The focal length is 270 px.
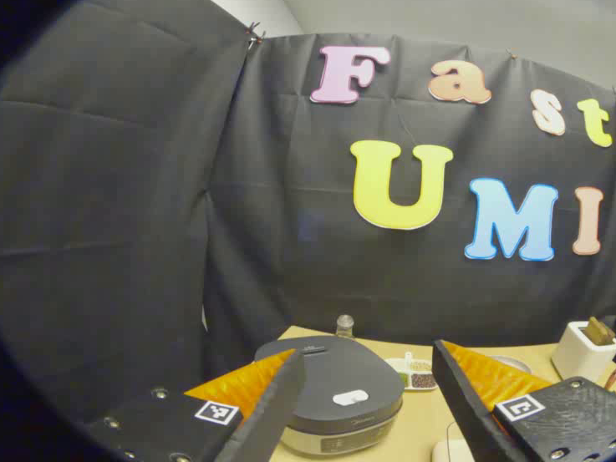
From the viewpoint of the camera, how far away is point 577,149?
1.872 ft

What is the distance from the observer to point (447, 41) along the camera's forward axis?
0.757 m

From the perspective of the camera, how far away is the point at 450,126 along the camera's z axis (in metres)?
0.772

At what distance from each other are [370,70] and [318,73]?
0.217m

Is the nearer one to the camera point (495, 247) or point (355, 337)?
point (495, 247)

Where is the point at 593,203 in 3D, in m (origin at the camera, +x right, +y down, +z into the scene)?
(1.030, -0.111, 0.552)

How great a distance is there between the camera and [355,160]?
35.58 inches

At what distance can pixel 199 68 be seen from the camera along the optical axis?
789 mm

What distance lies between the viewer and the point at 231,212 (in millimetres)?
1005

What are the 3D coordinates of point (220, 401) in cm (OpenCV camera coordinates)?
(-3.9, 7.4, 8.1)

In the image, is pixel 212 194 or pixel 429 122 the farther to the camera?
pixel 212 194

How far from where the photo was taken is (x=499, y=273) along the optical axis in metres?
0.741

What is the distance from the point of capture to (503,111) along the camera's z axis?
673mm

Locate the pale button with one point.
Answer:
[350, 397]

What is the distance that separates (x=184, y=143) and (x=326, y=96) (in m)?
0.573

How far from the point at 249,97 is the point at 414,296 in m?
1.103

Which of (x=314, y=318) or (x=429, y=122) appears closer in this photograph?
(x=429, y=122)

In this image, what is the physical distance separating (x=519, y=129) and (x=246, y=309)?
128.5 centimetres
